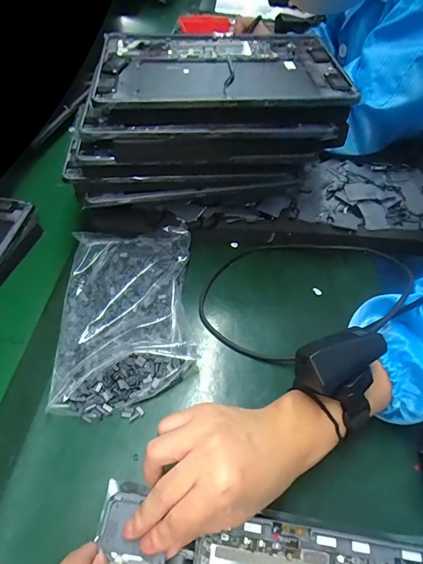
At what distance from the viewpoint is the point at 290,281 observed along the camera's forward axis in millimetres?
452

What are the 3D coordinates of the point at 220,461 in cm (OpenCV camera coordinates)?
(0.6, 11.6, 23.7)

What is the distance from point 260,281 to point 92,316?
0.201 metres

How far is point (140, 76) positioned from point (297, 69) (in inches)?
6.65

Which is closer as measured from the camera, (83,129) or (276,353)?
(83,129)

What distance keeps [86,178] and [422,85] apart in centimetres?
43.6

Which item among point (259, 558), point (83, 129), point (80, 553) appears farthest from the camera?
point (83, 129)

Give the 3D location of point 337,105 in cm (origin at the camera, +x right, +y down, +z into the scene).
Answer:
(12.2, -17.0, 35.3)

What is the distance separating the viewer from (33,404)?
13.61 inches

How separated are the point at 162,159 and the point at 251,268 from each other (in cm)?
17.0

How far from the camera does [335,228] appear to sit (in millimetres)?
465

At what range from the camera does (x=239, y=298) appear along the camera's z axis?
0.432 m

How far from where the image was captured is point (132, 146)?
358mm

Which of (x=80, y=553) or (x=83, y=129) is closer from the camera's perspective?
(x=80, y=553)

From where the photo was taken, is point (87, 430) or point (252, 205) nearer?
point (87, 430)

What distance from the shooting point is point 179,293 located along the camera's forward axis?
1.386 feet

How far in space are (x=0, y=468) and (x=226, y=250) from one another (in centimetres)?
32.9

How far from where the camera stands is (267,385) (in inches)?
14.60

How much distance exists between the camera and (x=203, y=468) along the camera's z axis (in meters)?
0.237

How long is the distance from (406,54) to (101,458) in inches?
21.97

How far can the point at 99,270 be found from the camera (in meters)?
0.429

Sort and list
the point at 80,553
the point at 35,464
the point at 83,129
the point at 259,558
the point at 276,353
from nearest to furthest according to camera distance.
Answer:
1. the point at 80,553
2. the point at 259,558
3. the point at 35,464
4. the point at 83,129
5. the point at 276,353

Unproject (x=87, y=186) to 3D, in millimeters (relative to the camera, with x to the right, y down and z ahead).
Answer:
(-137, -106, 406)
